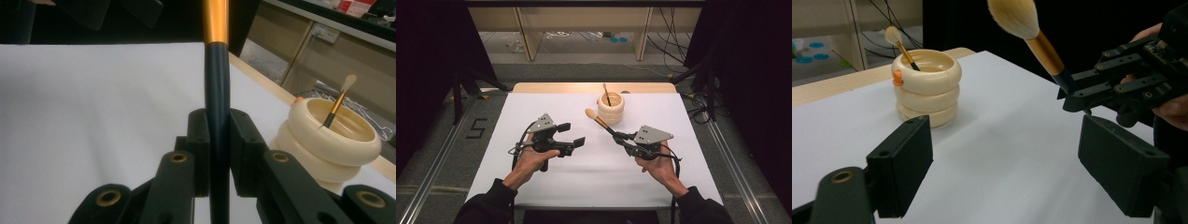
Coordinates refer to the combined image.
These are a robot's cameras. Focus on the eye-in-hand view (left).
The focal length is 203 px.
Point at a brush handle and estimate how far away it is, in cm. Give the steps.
Pixel: (217, 102)
Endpoints: (205, 111), (229, 111)
Apparent span = 229 - 205 = 24 px
Physical span ~ 1.0 cm
Depth = focal length * physical span / apparent span = 203 * 1.0 / 24 = 8.5 cm
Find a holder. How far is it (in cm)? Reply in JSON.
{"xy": [332, 140], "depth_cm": 20.8}
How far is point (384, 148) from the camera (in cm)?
156.4
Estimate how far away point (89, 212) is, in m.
0.051
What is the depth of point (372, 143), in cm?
21.4
